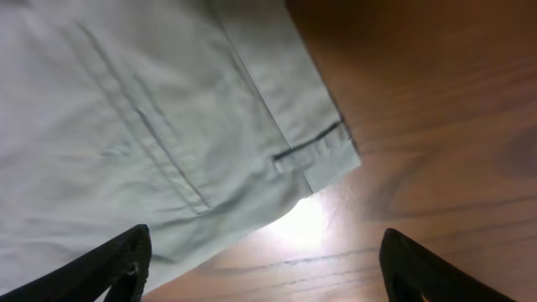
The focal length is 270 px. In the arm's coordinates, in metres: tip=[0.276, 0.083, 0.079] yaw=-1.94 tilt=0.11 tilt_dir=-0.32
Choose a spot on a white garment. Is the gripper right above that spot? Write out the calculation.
White garment: pixel (174, 132)
Going straight down, the gripper lands at: (267, 159)
Error right in the picture ≈ -0.061 m
Error up in the picture ≈ 0.018 m
Picture right, in the arm's axes = (cos(yaw), sin(yaw)) = (cos(-1.94), sin(-1.94)) = (-0.361, -0.933)
Picture up, in the arm's axes = (-sin(yaw), cos(yaw)) = (0.933, -0.361)
Move = error right × picture right + error up × picture up = -0.061 × (-0.361, -0.933) + 0.018 × (0.933, -0.361) = (0.039, 0.050) m
New position = tip + move = (0.276, 0.083) + (0.039, 0.050) = (0.315, 0.133) m
Distance to move = √(0.039² + 0.050²) = 0.063 m
Lined up (within 0.02 m)? 0.063 ≥ 0.02, so no
